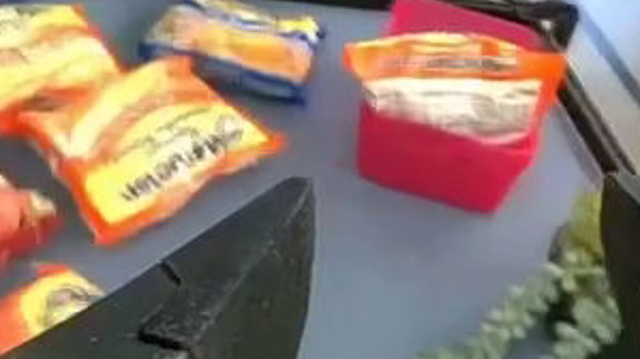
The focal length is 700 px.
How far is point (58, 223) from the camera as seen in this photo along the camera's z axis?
0.433m

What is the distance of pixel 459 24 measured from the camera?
0.591m

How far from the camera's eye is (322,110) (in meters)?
0.561

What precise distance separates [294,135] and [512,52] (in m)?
0.179

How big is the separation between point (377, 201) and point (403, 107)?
0.255ft

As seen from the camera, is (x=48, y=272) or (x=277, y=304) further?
(x=48, y=272)

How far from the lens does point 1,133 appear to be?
18.66 inches

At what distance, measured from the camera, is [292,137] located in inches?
20.82

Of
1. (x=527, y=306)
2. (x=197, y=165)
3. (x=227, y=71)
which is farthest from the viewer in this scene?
(x=227, y=71)

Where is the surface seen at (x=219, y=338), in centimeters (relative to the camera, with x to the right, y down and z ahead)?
(-0.9, 1.5, 7.1)

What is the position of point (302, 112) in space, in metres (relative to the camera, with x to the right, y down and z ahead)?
(-0.012, -0.053, 0.554)

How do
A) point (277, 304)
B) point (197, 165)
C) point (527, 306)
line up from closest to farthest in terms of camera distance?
point (277, 304)
point (527, 306)
point (197, 165)

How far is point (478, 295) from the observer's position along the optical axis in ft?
1.462

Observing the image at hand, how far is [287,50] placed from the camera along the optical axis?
0.561 metres

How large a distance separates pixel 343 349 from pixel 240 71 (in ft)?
0.766

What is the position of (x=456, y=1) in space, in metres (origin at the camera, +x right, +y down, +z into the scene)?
(0.143, -0.186, 0.713)

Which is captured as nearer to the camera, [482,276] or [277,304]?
[277,304]

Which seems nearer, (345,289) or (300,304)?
(300,304)

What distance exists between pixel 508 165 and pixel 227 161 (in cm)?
18.2

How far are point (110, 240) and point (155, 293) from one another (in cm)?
36.4

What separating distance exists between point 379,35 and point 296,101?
0.499 feet

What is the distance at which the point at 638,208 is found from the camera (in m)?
0.090

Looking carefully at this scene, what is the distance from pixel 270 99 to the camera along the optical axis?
55.9cm
